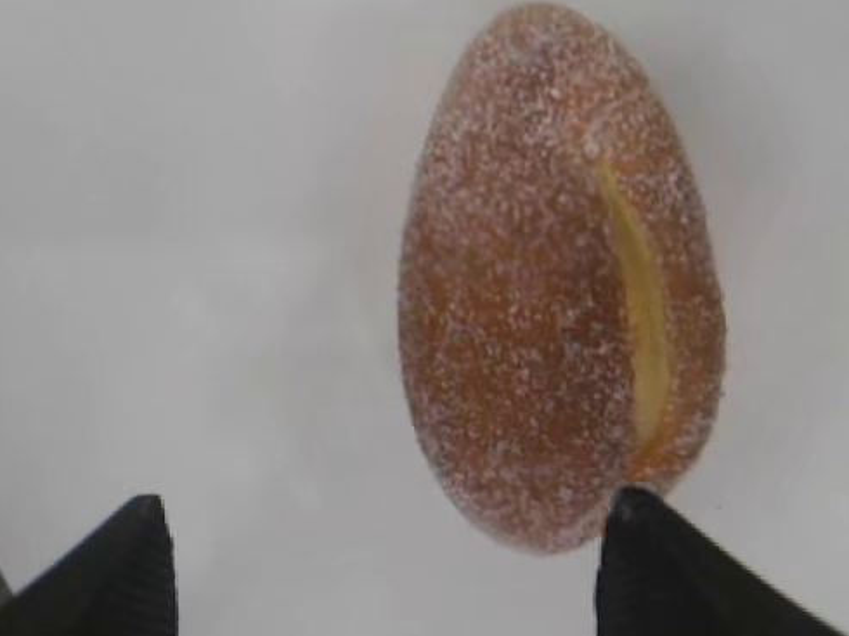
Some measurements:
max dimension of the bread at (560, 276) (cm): 10.9
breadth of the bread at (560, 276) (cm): 5.7
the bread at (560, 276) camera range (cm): 14.6
